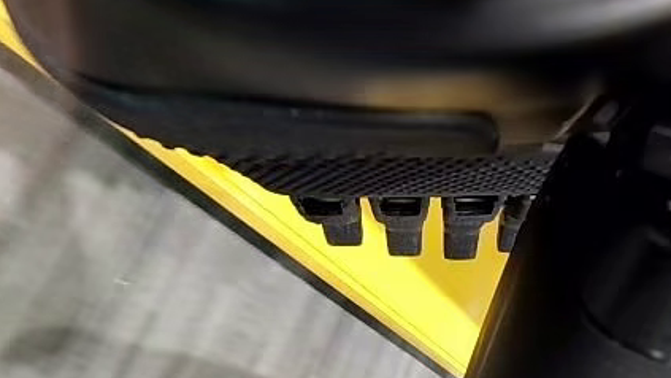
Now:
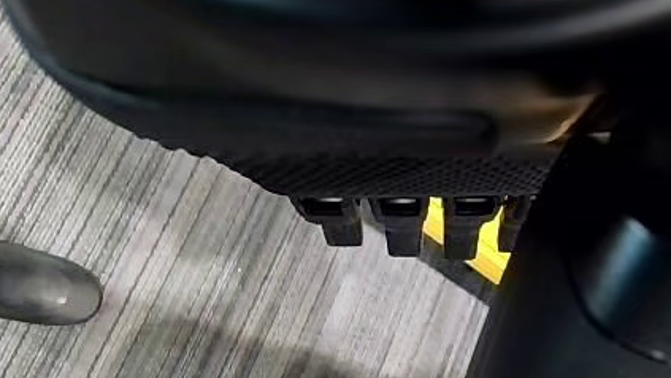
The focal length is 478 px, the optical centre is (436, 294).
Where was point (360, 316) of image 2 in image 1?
[237, 324]
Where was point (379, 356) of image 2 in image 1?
[252, 359]
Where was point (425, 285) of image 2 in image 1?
[298, 295]
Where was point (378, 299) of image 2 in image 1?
[253, 308]
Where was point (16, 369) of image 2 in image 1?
out of view
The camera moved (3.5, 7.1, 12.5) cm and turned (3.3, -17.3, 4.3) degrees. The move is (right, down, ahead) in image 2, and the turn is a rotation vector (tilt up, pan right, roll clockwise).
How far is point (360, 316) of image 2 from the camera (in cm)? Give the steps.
Match in image 1: (237, 324)
Lens distortion: small
With the camera's turn undone = (237, 324) rotated by (-3.3, 17.3, -4.3) degrees = (394, 357)
Disparity in y = 357 - 316 = 41 px
Pixels from centre = 357 - 294 = 63 px
Depth = (focal length * move down - pixels from centre * move ahead) / disparity = (478 * 7.1 - 63 * 12.5) / 41 = (3393.8 - 787.5) / 41 = 2606.3 / 41 = 63.6 cm
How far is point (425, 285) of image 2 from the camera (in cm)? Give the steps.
Match in image 1: (298, 295)
Lens distortion: small
With the camera's turn undone = (298, 295) rotated by (-3.3, 17.3, -4.3) degrees = (447, 327)
Disparity in y = 327 - 285 = 42 px
Pixels from centre = 327 - 294 = 33 px
Depth = (focal length * move down - pixels from centre * move ahead) / disparity = (478 * 7.1 - 33 * 12.5) / 42 = (3393.8 - 412.5) / 42 = 2981.3 / 42 = 71.0 cm
